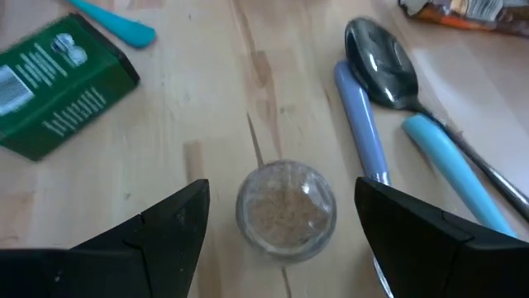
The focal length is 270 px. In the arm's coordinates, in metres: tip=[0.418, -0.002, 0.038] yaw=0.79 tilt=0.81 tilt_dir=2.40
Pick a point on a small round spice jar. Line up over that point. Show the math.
Small round spice jar: pixel (302, 220)
Where the gripper would land: (288, 198)
Offset right in the image ≈ 0.006 m
Offset up in the image ≈ -0.009 m
Image right, in the arm's axes = (cos(yaw), sin(yaw)) = (cos(0.79), sin(0.79)) = (0.704, 0.710)
Image up, in the arm's axes = (-sin(yaw), cos(yaw)) = (-0.710, 0.704)
Move = offset right * image right + offset up * image up = 0.006 * (0.704, 0.710) + (-0.009) * (-0.710, 0.704) = (0.011, -0.002) m
New position = tip + move = (0.418, -0.002) + (0.011, -0.002) = (0.429, -0.004) m
Length of the move = sqrt(0.011^2 + (-0.002)^2) = 0.011 m
Already lined up (within 0.02 m)? 0.011 < 0.02, so yes
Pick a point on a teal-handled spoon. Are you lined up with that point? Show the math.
Teal-handled spoon: pixel (133, 32)
Where the gripper would land: (288, 198)
Offset right in the image ≈ -0.110 m
Offset up in the image ≈ 0.133 m
Image right, in the arm's axes = (cos(yaw), sin(yaw)) = (cos(0.79), sin(0.79)) = (0.704, 0.710)
Image up, in the arm's axes = (-sin(yaw), cos(yaw)) = (-0.710, 0.704)
Move = offset right * image right + offset up * image up = -0.110 * (0.704, 0.710) + 0.133 * (-0.710, 0.704) = (-0.172, 0.016) m
New position = tip + move = (0.418, -0.002) + (-0.172, 0.016) = (0.246, 0.014) m
Length of the move = sqrt((-0.172)^2 + 0.016^2) = 0.173 m
Lined up (within 0.02 m)? 0.173 >= 0.02, so no
